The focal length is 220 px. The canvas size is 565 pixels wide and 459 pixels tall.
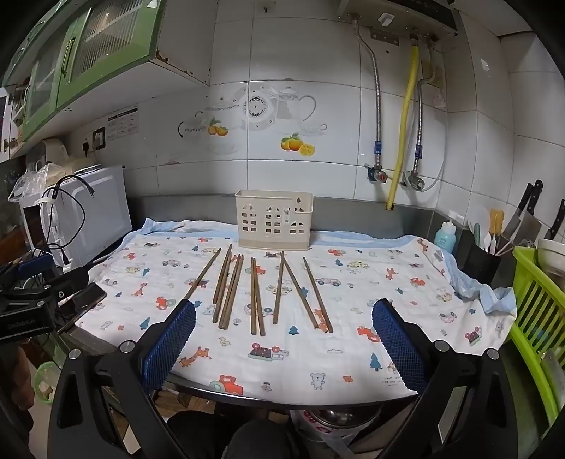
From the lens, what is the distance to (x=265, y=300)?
0.40 m

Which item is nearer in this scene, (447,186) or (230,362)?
(230,362)

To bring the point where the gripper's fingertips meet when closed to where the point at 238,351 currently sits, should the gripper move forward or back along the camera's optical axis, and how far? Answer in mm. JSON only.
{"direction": "forward", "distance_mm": 162}

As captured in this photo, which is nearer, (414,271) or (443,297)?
(443,297)

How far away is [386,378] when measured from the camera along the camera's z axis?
237 millimetres

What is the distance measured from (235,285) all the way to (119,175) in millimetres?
555

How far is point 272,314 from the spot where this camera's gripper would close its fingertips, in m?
0.26

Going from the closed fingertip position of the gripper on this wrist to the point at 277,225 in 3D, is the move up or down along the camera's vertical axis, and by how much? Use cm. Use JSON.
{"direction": "up", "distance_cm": 7.3}

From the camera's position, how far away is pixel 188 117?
0.57 meters

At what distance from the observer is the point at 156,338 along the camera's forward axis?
0.07 metres

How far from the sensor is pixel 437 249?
0.50 metres

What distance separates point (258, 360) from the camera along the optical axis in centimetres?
27.8

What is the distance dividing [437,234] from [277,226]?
473mm

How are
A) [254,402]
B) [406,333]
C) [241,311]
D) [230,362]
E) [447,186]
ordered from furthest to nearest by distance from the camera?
[447,186]
[241,311]
[230,362]
[254,402]
[406,333]

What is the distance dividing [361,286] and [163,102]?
2.640 ft

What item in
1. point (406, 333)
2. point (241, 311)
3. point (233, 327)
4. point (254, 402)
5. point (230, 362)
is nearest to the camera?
point (406, 333)

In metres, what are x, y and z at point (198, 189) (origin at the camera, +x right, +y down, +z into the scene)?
(-0.278, -0.168, 0.672)

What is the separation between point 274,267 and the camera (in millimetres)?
503

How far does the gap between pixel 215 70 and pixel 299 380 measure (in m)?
0.79

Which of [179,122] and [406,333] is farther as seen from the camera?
[179,122]

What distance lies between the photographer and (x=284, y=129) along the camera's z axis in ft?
1.90

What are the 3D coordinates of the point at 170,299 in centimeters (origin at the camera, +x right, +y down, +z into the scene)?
(-22.1, 11.7, 38.0)

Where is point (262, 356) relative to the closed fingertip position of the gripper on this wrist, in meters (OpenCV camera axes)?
(-0.029, 0.133, 0.154)

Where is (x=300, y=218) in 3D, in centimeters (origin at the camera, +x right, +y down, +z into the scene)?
(4.7, -5.4, 54.4)

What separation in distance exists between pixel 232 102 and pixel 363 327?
26.31 inches

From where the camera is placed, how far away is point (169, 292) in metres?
0.40

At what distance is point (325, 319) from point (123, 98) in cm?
81.0
